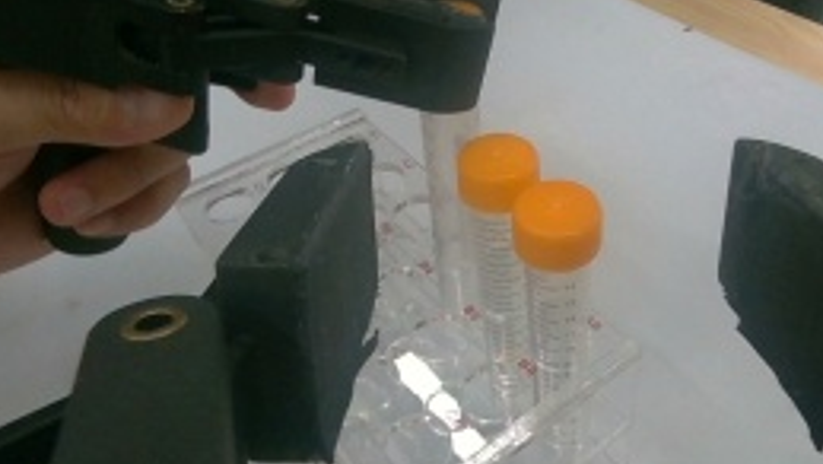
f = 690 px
the orange cap located at x=554, y=211 measured width: 20 mm
